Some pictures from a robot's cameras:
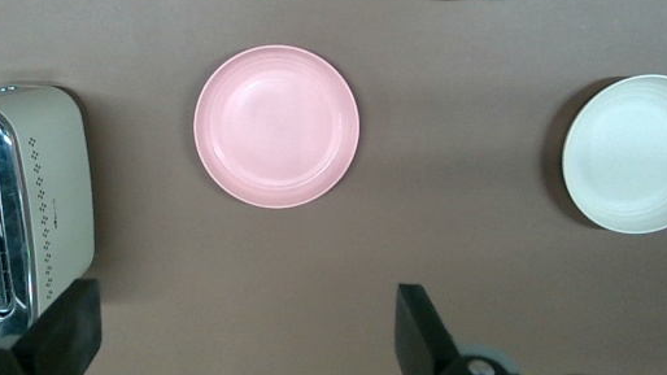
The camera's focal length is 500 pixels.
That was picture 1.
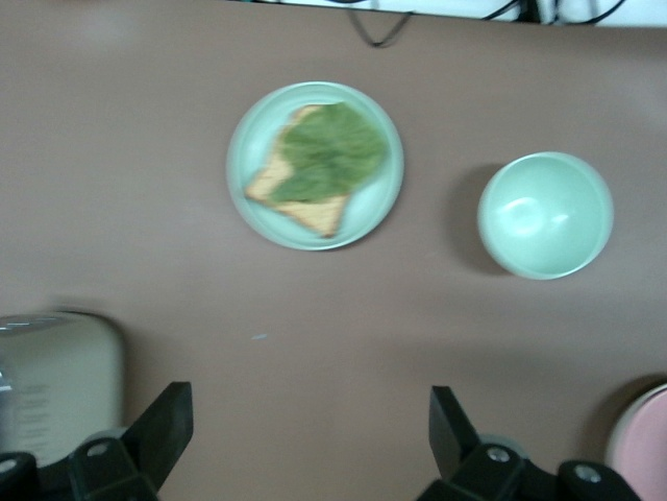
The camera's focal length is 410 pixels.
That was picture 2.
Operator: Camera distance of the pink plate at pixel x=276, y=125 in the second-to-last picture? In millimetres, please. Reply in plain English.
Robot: The camera is 626 millimetres from the pink plate at pixel x=276, y=125 in the second-to-last picture.
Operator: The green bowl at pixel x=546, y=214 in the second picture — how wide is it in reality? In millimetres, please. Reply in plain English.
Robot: The green bowl at pixel x=546, y=214 in the second picture: about 145 millimetres.
